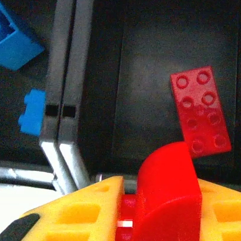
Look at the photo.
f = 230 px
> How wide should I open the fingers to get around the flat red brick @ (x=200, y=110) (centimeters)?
I'd put it at 3.2 cm.
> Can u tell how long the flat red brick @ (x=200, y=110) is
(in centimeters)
My estimate is 6.3 cm.
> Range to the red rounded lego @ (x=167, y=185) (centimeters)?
I'd estimate 6.4 cm.
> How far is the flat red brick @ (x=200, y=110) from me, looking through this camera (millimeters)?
Approximately 169 mm.
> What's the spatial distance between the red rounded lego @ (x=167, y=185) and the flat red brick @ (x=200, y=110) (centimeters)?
11.1 cm or so.
